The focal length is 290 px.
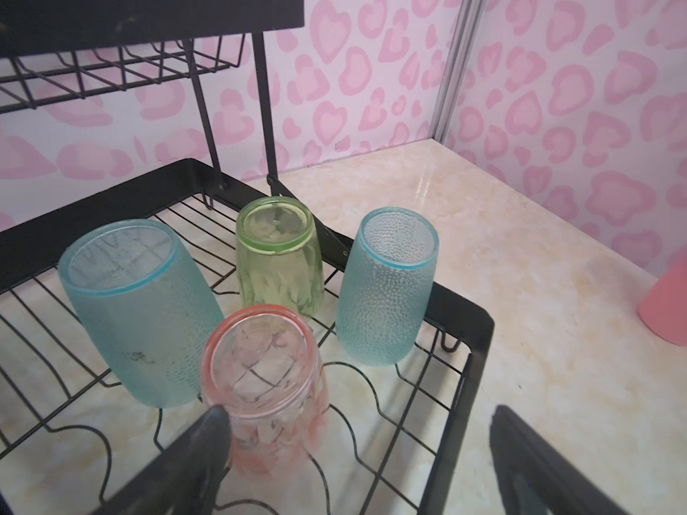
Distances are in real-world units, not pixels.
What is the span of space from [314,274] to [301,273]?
0.019 meters

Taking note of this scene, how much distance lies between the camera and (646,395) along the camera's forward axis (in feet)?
0.902

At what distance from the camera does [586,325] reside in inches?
12.94

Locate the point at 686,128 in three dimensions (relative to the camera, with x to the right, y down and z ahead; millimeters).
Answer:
(472, -166, 371)

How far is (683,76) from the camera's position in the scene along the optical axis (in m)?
0.359

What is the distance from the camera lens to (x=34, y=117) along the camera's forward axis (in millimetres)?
348

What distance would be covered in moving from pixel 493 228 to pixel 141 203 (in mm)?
491

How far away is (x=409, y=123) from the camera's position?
0.648m

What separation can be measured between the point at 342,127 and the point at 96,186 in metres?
0.399

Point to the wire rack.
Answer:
(22, 249)

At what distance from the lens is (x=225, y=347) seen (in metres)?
0.165

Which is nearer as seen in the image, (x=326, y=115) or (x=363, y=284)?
(x=363, y=284)

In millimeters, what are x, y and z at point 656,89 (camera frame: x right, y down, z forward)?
(443, -222, 383)

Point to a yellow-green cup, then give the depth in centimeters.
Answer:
(278, 267), 22.8 centimeters

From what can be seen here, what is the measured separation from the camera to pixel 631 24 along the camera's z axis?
0.383 meters

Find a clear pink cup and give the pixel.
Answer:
[262,379]

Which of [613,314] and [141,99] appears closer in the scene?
[613,314]

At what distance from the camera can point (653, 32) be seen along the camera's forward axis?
36.8 cm

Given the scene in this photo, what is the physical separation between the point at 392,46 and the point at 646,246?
1.764 feet

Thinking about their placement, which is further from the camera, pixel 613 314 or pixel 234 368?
pixel 613 314
